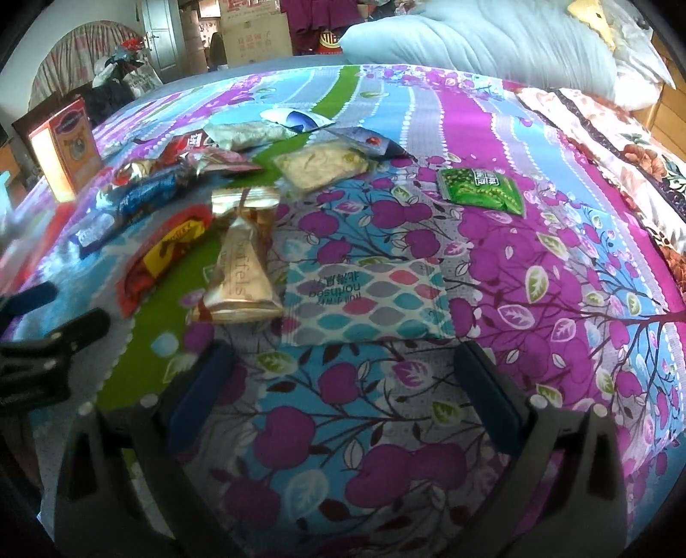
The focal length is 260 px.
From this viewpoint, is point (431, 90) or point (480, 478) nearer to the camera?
point (480, 478)

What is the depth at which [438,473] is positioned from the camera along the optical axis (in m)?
0.069

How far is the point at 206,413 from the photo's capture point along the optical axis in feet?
0.245

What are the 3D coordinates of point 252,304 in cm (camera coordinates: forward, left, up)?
(10.5, 3.5, -1.3)

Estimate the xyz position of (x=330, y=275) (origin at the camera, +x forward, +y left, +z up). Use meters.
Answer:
(0.125, 0.004, -0.001)

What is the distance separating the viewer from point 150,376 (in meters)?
0.095

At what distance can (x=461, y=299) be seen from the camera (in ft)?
0.389

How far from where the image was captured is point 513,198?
155 millimetres

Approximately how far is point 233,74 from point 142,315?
0.884 meters

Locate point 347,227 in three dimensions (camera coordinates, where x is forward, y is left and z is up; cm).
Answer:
(15.4, -0.6, 2.7)

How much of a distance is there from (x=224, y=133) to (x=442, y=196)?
0.221 metres

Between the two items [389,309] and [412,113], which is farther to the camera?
[412,113]

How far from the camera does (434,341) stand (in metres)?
0.107

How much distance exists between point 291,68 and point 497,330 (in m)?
0.784

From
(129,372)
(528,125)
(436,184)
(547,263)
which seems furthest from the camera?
(528,125)

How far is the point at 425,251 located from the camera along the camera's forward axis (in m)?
0.139

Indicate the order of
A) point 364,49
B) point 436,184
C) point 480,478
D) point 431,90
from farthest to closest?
1. point 364,49
2. point 431,90
3. point 436,184
4. point 480,478

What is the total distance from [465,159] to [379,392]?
218mm

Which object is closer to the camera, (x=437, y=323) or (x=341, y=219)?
(x=437, y=323)

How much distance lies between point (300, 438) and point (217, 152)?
0.722ft

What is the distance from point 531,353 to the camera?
3.79 inches

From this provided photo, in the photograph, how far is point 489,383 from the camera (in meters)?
0.072

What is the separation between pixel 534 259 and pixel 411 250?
0.083 metres
